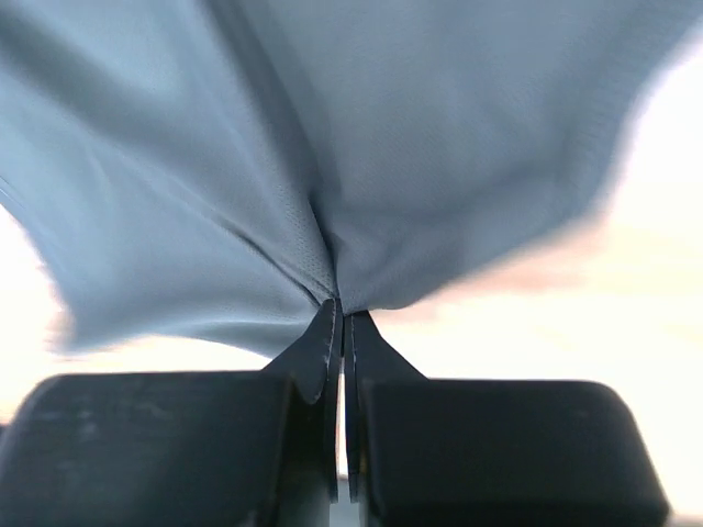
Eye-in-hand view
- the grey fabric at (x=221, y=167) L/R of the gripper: left
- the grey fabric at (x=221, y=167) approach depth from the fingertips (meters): 0.05
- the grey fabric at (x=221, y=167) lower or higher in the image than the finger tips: higher
